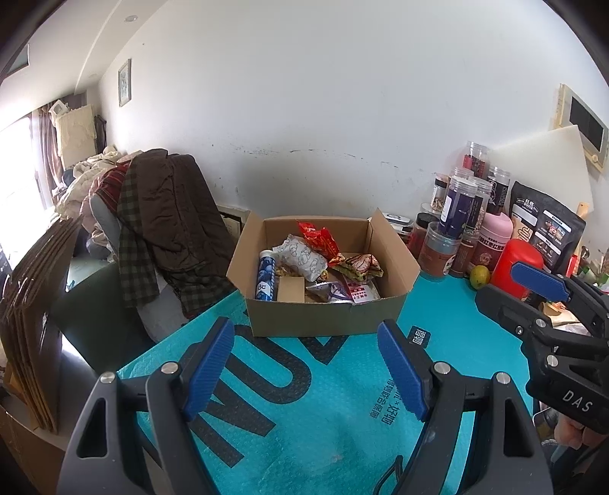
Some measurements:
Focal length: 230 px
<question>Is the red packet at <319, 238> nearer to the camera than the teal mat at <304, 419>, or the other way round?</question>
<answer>The teal mat</answer>
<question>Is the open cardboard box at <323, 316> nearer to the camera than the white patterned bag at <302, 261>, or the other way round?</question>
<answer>The open cardboard box</answer>
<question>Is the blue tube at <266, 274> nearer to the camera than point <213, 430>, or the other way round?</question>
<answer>Point <213, 430></answer>
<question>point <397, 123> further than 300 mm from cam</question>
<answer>Yep</answer>
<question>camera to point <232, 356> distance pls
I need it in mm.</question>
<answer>313 mm</answer>
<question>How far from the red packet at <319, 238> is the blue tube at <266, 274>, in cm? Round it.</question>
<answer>11 cm</answer>
